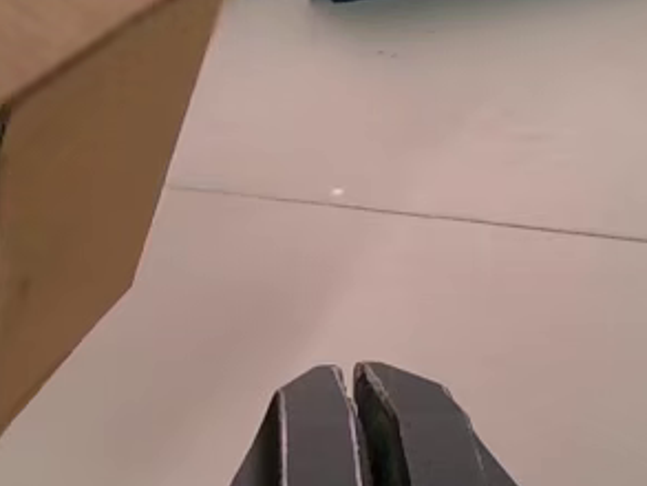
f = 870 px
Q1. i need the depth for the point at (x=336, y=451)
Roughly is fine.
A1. It's roughly 7 cm from the lens.

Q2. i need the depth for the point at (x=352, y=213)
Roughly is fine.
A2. It's roughly 38 cm from the lens.

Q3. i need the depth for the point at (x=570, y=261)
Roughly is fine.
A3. It's roughly 31 cm from the lens.

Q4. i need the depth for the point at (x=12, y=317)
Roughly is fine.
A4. It's roughly 16 cm from the lens.

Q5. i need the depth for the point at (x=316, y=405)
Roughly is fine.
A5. It's roughly 8 cm from the lens.

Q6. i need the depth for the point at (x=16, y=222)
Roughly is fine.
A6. It's roughly 14 cm from the lens.

